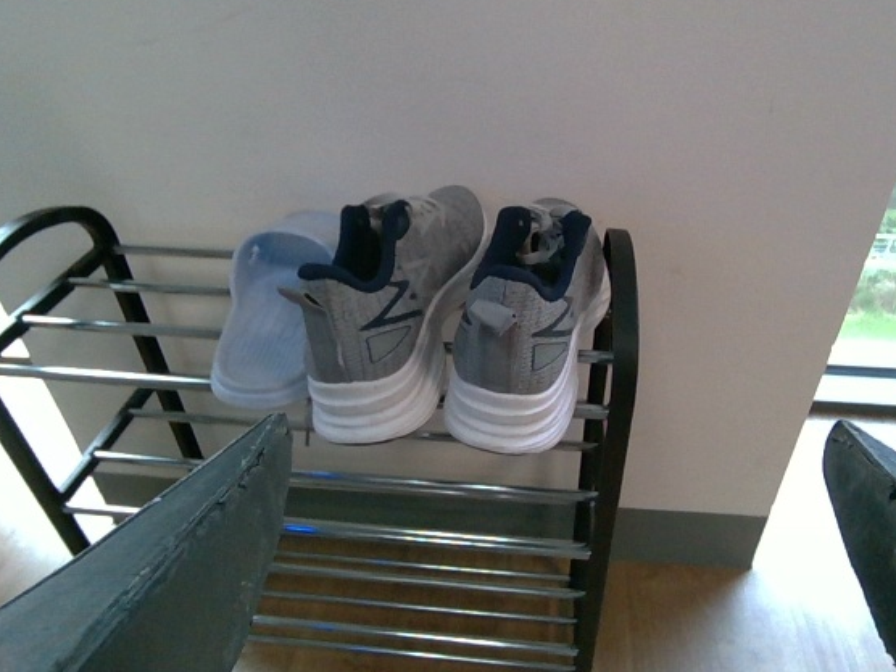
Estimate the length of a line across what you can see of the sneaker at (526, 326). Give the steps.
Physical span ≈ 6.7 cm
Opposite edges: (465, 306), (577, 343)
Span in the image = sqrt((577 - 465)^2 + (343 - 306)^2) = 118 px
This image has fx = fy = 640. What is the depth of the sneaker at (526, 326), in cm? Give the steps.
Distance from the camera = focal length * physical span / span in the image = 640 * 6.7 / 118 = 36.3 cm
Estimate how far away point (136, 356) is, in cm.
69.5
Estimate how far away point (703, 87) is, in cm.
51.3
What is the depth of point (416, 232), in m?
0.395
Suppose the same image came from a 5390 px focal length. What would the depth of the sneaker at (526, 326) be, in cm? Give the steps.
Distance from the camera = focal length * physical span / span in the image = 5390 * 6.7 / 118 = 306.0 cm
